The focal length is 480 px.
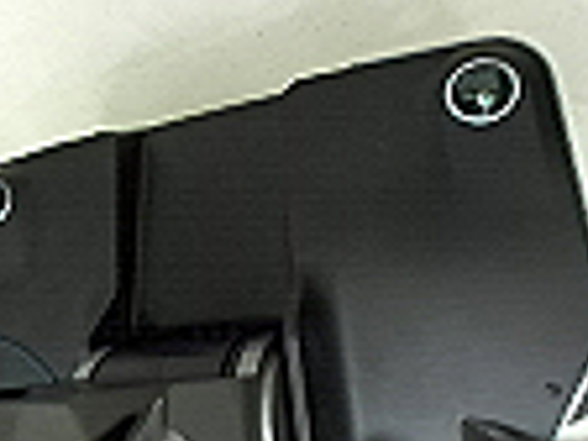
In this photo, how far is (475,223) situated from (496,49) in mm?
142

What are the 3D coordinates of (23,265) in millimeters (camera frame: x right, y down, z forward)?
(-315, 52, 525)

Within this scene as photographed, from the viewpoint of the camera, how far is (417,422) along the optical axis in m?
0.380

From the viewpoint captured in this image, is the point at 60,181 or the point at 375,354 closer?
the point at 375,354

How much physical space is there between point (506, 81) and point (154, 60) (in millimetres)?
611

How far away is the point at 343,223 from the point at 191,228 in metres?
0.178

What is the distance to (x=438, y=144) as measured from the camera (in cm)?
40.8

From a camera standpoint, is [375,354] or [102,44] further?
[102,44]

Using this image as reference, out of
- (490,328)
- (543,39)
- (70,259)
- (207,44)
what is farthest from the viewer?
(207,44)

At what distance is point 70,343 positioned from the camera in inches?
19.06

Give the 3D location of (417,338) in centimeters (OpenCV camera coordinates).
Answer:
(9.7, 9.4, 39.1)

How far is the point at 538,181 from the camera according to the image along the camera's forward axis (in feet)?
1.275

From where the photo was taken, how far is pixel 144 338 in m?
0.465

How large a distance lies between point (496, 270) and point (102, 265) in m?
0.375

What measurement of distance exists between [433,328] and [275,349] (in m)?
0.127

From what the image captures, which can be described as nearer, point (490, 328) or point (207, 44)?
point (490, 328)

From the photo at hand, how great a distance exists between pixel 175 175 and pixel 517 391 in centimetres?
38.4

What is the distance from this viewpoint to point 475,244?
39.4cm

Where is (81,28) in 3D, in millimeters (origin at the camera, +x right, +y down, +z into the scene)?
(-399, -362, 855)

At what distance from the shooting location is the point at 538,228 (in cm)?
38.5

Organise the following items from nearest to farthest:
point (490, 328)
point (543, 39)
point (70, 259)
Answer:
point (490, 328), point (70, 259), point (543, 39)

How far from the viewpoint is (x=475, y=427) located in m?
0.128

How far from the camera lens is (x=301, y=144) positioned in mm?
436
